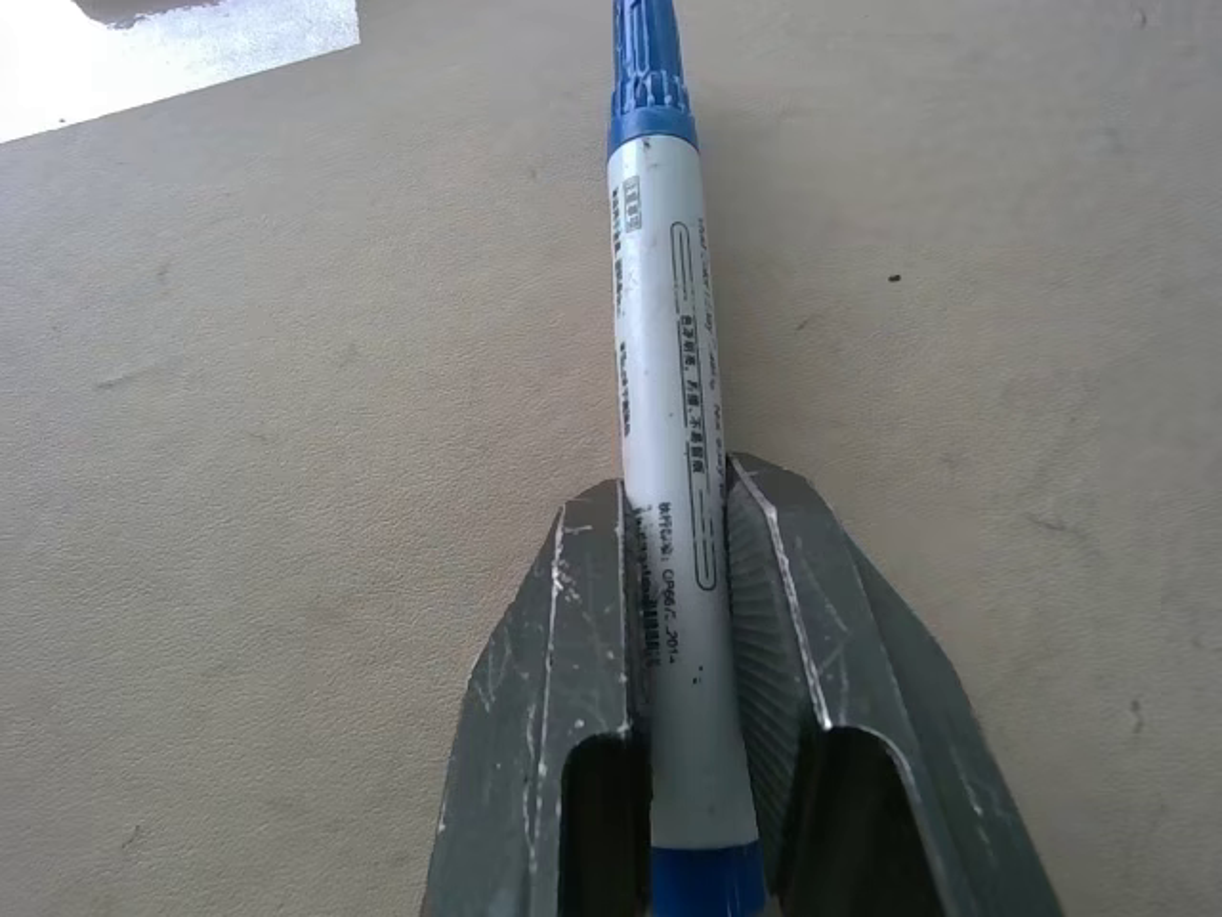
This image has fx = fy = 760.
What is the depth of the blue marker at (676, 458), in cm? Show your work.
Real span ≈ 1.3 cm
Endpoints: (624, 462), (724, 455)
Span in the image = √((724 − 624)² + (462 − 455)²) = 100 px
Depth = focal length × real span / span in the image = 760 × 1.3 / 100 = 9.9 cm
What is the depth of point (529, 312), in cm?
12.1
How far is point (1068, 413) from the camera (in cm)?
10.7
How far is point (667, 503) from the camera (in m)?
0.09
